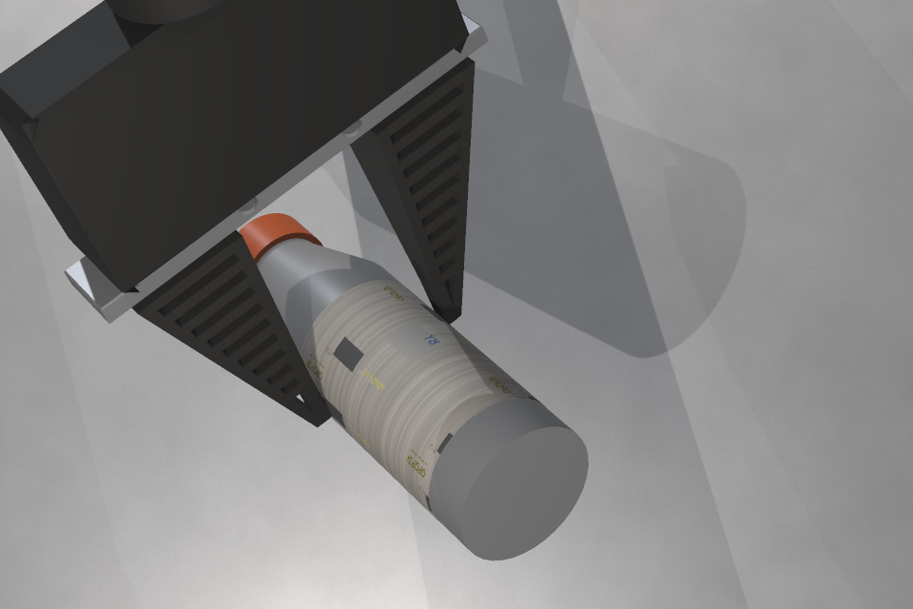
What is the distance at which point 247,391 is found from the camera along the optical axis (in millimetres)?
842

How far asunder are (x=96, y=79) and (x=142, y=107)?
0.53 inches

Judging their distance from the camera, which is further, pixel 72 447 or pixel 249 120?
pixel 72 447

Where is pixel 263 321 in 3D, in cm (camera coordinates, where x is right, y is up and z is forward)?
(-5.2, -0.4, 58.1)

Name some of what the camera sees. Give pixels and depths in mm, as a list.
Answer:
- bottle (421,395): 588 mm

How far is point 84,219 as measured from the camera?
0.517 meters

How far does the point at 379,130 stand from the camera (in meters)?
0.563

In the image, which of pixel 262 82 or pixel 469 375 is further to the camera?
pixel 469 375

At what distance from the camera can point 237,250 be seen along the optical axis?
0.553 m

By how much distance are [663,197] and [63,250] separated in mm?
238

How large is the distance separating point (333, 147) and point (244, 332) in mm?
56

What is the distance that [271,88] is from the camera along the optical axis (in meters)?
0.531

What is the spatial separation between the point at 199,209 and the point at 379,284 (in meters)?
0.100

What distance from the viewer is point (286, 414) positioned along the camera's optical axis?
84.1cm

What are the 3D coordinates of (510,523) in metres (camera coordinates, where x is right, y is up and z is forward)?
(0.015, -0.059, 0.584)

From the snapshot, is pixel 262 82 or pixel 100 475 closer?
pixel 262 82

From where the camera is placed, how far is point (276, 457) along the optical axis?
0.838m

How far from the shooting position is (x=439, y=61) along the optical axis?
22.28 inches
